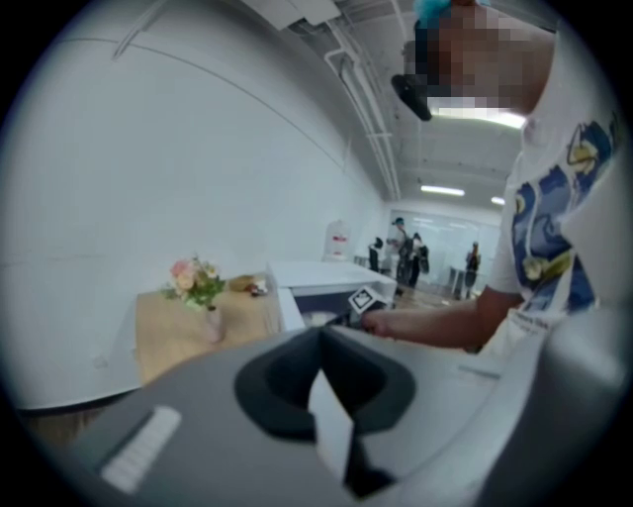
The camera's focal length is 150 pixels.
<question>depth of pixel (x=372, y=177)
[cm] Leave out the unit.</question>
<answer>337.4</answer>
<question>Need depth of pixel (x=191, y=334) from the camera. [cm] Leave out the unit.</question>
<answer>39.5</answer>
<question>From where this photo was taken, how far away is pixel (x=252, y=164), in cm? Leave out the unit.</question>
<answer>94.8</answer>
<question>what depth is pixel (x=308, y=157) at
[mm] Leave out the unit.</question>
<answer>1431</answer>
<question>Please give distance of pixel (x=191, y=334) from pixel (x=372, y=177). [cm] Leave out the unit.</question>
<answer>412.0</answer>
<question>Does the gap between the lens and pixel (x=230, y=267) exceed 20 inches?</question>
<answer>Yes</answer>
